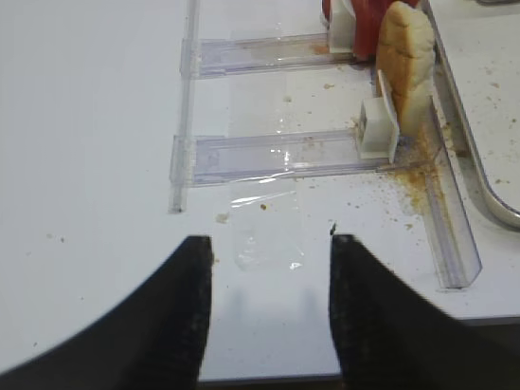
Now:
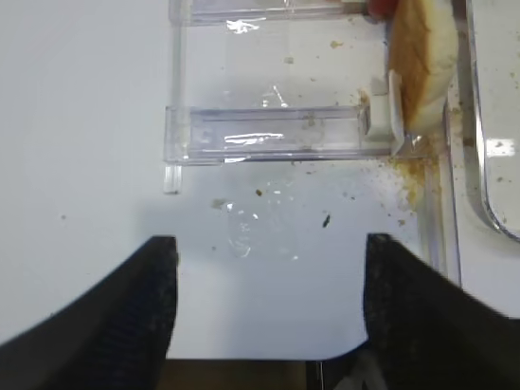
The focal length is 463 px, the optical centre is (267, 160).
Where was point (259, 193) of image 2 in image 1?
[263, 207]
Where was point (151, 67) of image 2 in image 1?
[162, 110]
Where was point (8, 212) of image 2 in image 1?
[6, 238]
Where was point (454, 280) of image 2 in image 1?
[473, 279]
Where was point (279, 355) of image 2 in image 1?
[292, 372]
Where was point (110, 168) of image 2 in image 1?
[116, 193]
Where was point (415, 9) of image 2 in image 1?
[393, 21]
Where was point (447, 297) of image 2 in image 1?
on the gripper
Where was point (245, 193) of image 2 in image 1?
[250, 207]
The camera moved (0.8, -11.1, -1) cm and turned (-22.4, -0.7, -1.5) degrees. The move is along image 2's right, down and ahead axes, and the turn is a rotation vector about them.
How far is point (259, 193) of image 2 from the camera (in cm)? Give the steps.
Match in image 1: (263, 207)
Lens distortion: small
Corrected for the turn = (263, 207) rotated by (22.4, 0.7, 1.5) degrees = (270, 22)
Disparity in y = 22 - 193 = -171 px
Pixels from centre = 22 - 160 = -138 px
Depth = (focal length * move down - pixels from centre * move ahead) / disparity = (463 * (-11.1) - (-138) * (-1)) / (-171) = (-5139.3 - 138) / (-171) = -5277.3 / (-171) = 30.9 cm
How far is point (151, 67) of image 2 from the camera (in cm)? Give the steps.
Match in image 1: (162, 110)
Lens distortion: small
Corrected for the turn = (162, 110) rotated by (22.4, 0.7, 1.5) degrees = (159, -95)
Disparity in y = -95 - 67 = -162 px
Pixels from centre = -95 - 160 = -255 px
Depth = (focal length * move down - pixels from centre * move ahead) / disparity = (463 * (-11.1) - (-255) * (-1)) / (-162) = (-5139.3 - 255) / (-162) = -5394.3 / (-162) = 33.3 cm
